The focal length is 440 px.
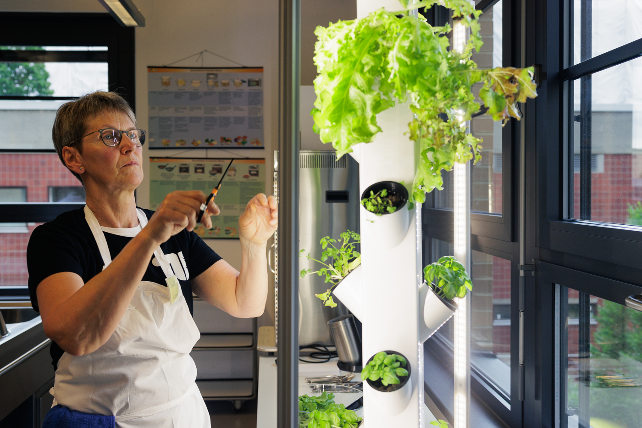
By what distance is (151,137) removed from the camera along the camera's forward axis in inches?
127

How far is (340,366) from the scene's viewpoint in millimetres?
1825

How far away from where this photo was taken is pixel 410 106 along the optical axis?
69 cm

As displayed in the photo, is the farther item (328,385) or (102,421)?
(328,385)

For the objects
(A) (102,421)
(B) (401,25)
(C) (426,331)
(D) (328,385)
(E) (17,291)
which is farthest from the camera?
(E) (17,291)

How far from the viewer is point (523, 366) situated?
59.7 inches

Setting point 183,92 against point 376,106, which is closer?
point 376,106

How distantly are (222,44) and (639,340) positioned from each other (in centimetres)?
306

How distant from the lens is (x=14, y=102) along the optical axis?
3154 millimetres

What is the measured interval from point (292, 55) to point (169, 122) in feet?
9.49

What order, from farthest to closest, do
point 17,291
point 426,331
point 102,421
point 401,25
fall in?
point 17,291, point 102,421, point 426,331, point 401,25

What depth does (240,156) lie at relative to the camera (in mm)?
3287

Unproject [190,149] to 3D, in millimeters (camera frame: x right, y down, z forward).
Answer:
(-969, -482, 3246)

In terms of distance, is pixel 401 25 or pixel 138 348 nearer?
pixel 401 25

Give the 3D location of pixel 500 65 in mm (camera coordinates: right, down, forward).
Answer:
(754, -624, 1834)

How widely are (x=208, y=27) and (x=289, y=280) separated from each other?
312 cm

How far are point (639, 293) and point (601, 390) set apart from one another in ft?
1.31

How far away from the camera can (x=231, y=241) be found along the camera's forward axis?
10.8 ft

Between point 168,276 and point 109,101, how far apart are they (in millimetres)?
486

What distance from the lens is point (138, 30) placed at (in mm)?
3174

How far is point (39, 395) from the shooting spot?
6.63ft

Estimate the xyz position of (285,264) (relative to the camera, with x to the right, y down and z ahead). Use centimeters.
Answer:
(-5, 7, 59)

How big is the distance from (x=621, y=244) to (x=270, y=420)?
1.14 metres
